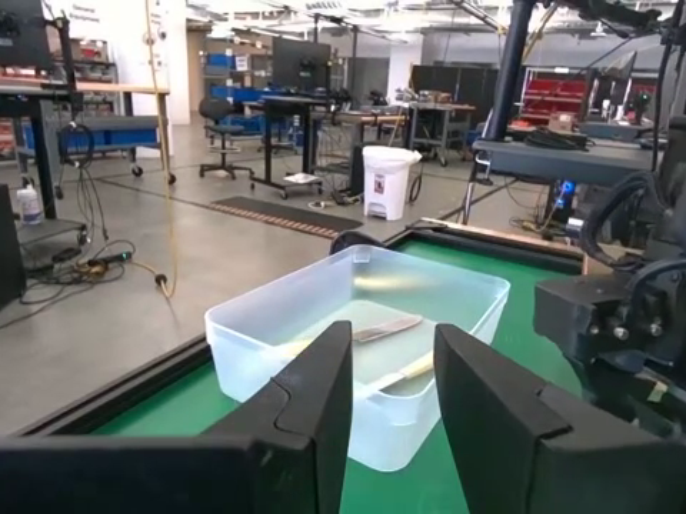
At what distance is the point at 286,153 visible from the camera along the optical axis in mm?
5851

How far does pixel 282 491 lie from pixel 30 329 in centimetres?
251.6

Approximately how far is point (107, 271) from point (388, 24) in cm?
448.9

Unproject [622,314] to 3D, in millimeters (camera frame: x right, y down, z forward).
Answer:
(149, 31, 242)

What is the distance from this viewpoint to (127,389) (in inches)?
13.76

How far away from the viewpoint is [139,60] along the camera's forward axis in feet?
18.938

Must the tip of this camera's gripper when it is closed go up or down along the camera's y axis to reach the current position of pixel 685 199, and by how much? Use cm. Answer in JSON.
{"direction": "up", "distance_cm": 4.6}

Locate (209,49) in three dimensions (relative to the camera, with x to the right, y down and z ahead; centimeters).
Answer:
(-170.5, -265.5, 594.4)

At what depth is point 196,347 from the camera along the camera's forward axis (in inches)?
16.19

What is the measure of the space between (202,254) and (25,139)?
1.703 metres

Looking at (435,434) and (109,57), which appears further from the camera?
(109,57)

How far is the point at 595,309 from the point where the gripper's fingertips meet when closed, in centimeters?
17.4

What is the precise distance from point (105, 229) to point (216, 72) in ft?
10.521

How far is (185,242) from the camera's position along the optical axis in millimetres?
3304

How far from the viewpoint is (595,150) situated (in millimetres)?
1096

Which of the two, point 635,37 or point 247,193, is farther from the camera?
point 247,193

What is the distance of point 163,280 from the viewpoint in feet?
8.679

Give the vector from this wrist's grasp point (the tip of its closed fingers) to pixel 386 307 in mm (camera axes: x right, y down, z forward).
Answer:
(39, 40, 437)

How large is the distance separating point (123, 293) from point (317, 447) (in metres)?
2.704

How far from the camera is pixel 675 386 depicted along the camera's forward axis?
0.244 meters

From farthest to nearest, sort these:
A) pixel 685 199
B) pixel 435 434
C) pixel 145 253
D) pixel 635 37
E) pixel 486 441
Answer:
pixel 145 253
pixel 635 37
pixel 435 434
pixel 685 199
pixel 486 441

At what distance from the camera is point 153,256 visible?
119.37 inches

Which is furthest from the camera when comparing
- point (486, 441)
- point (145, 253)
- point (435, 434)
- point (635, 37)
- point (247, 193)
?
point (247, 193)

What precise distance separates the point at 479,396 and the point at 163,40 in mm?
6529

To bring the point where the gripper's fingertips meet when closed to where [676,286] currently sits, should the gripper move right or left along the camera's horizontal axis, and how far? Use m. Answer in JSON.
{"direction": "right", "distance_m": 0.171}

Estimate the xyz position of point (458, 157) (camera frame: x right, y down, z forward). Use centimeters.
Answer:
(157.1, -135.3, 629.4)

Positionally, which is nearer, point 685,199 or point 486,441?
point 486,441
